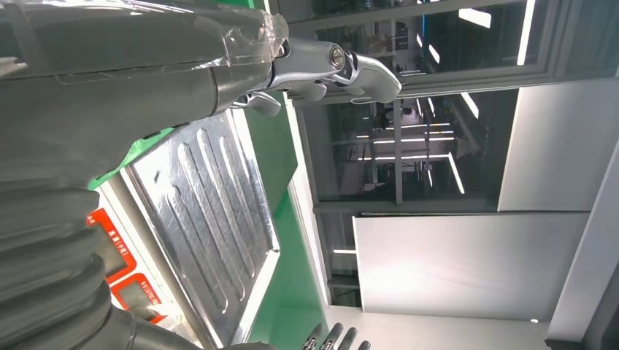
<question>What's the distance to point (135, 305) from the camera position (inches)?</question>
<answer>11.4 in</answer>
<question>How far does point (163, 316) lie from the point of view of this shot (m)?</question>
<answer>0.312 m</answer>
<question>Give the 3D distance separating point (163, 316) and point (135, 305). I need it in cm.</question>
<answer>3.6 cm</answer>
